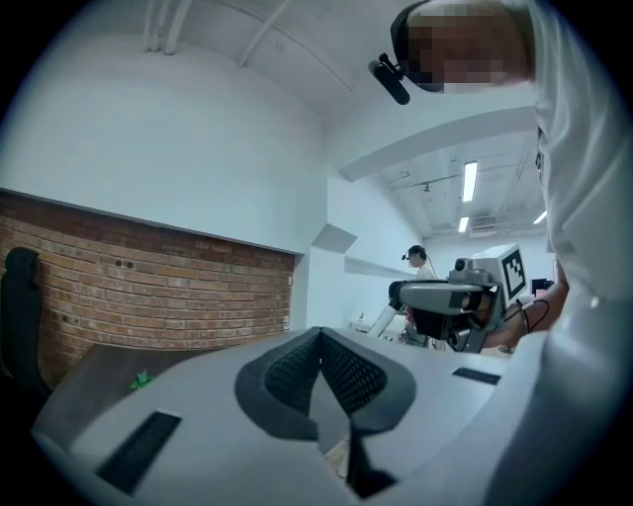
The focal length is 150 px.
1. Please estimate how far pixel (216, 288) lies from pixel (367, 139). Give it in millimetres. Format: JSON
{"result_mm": 1481}
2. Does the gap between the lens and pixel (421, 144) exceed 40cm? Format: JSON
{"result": true}
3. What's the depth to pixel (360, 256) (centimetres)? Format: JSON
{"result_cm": 165.1}
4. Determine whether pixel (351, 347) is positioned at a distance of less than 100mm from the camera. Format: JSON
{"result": true}
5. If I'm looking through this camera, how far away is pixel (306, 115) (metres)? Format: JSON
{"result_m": 1.244}
